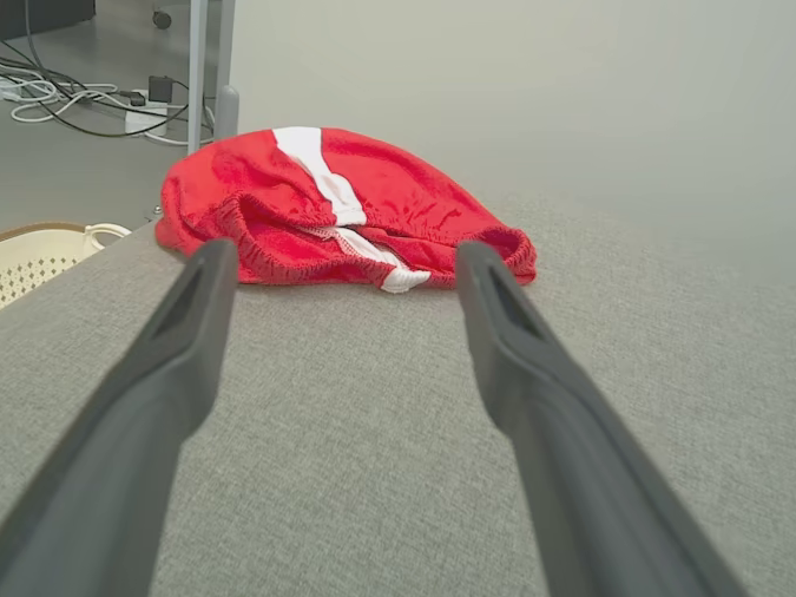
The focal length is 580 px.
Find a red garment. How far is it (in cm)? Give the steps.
Position in the image: (336, 210)
Edges: (161, 197), (495, 219)
Size in pixels = √((495 − 161)² + (219 − 197)²) = 335 px
Physical size ≈ 24.1 cm
Depth = focal length × physical size / size in pixels = 580 × 24.1 / 335 = 41.7 cm
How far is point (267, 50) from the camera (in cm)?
99.3
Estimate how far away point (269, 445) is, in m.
0.246
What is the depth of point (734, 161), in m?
0.721
